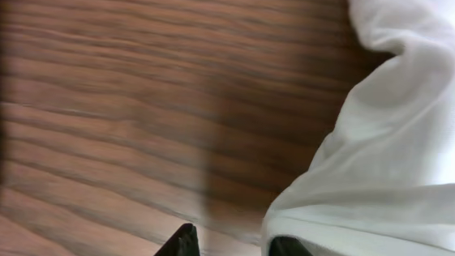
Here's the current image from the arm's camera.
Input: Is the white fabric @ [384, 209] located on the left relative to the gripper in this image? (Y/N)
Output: N
